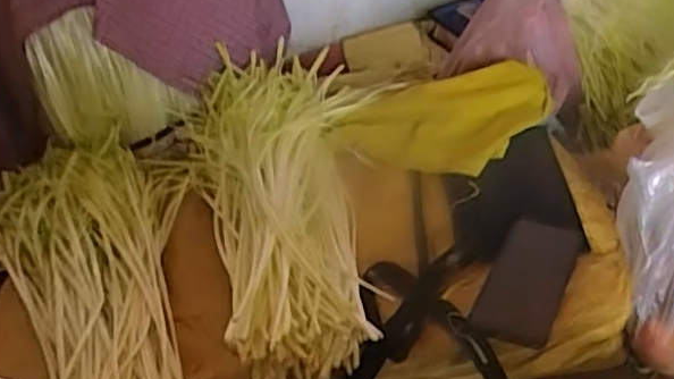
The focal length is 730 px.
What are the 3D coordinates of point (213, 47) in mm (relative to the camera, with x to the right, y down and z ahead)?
(-163, -194, 1050)

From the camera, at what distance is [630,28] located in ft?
3.468

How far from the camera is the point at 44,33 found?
986 mm

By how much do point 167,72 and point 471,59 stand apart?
17.20 inches

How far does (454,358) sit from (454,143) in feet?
0.930

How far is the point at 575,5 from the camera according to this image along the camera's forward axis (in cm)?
118.5

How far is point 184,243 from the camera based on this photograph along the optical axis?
2.700 feet

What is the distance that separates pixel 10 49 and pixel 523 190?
0.684 m

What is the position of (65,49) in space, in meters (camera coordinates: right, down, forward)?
(-0.335, -0.175, 0.995)

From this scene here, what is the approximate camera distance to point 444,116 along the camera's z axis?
2.903 feet

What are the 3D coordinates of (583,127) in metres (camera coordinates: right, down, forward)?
(0.359, -0.090, 1.028)

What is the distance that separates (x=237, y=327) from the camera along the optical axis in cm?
61.5

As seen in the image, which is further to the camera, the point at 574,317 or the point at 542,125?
the point at 542,125

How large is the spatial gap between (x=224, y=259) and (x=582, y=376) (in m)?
0.398

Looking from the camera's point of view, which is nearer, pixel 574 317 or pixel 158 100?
pixel 574 317

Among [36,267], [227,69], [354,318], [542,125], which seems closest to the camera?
[354,318]

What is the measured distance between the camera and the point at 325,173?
0.835 metres

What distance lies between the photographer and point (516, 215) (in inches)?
30.19

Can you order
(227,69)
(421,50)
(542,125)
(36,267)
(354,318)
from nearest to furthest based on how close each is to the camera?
(354,318) < (36,267) < (542,125) < (227,69) < (421,50)

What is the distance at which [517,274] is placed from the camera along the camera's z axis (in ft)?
2.337

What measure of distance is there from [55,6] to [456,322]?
2.049ft

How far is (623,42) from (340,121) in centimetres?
45.9

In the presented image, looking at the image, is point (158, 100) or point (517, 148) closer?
point (517, 148)
